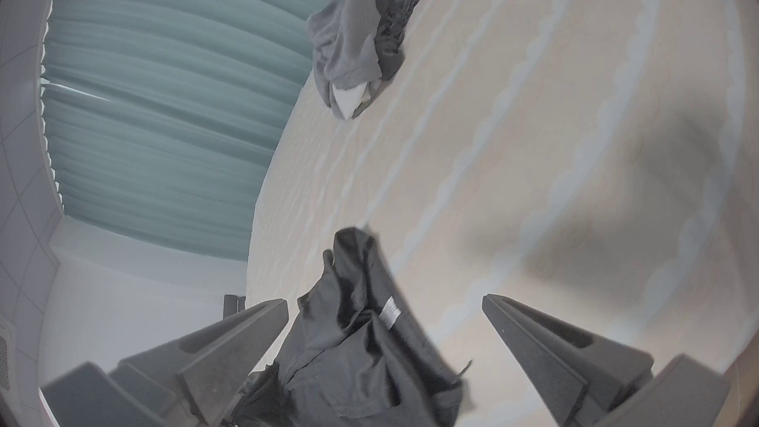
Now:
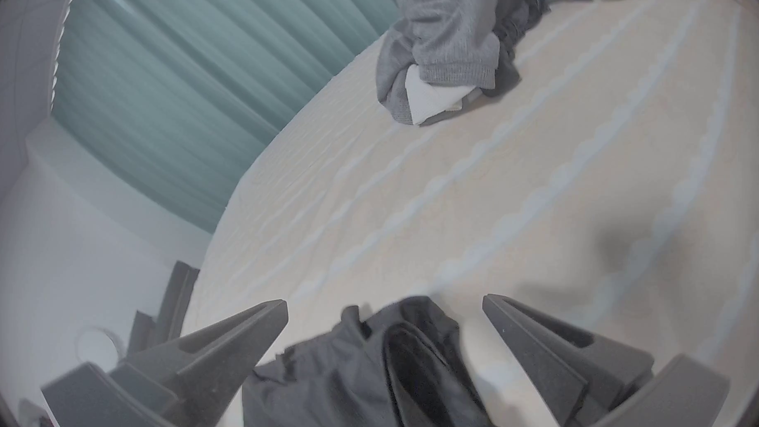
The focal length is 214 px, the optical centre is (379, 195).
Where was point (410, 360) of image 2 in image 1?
[352, 264]
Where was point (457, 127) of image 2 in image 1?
[370, 112]
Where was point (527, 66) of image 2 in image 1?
[409, 43]
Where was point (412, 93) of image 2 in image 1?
[338, 98]
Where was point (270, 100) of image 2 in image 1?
[258, 128]
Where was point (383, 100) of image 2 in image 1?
[329, 106]
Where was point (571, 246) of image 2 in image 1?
[423, 169]
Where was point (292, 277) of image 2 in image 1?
[304, 253]
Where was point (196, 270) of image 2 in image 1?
[243, 297]
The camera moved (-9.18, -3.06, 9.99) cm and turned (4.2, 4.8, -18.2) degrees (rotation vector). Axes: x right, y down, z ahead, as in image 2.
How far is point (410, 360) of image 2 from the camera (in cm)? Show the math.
In image 1: (352, 264)
Lens distortion: too large to triangulate
Depth by eye ~ 11.6 cm
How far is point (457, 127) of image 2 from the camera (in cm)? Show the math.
In image 1: (370, 112)
Lens distortion: small
With the camera's turn undone = (370, 112) rotated by (-4.2, -4.8, 18.2) degrees = (376, 128)
Parallax in x = 376 - 457 = -81 px
Pixels from centre = 376 - 379 = -3 px
Depth = (focal length * move right - pixels from centre * move ahead) / parallax = (214 * (-9.18) - (-3) * 9.99) / (-81) = (-1964.52 - (-29.97)) / (-81) = -1934.55 / (-81) = 23.9 cm
